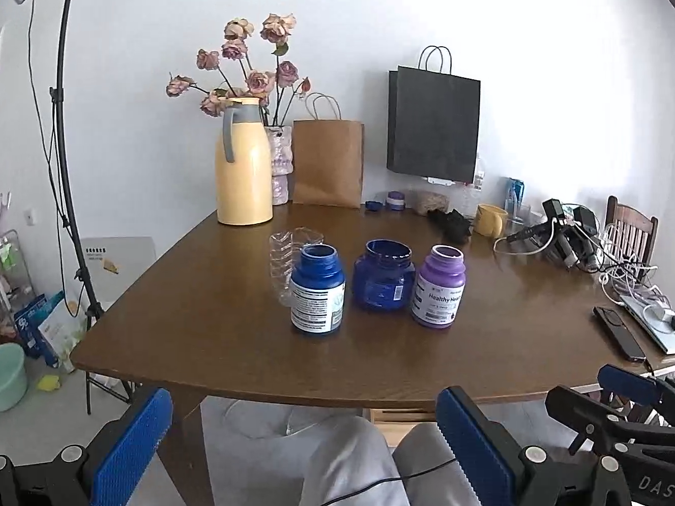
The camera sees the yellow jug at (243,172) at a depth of 25.6in.
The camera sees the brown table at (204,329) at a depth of 14.6in.
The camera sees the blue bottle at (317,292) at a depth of 13.2in.
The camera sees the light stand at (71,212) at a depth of 27.5in.
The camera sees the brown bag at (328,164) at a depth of 33.3in.
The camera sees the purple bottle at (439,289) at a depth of 13.9in.
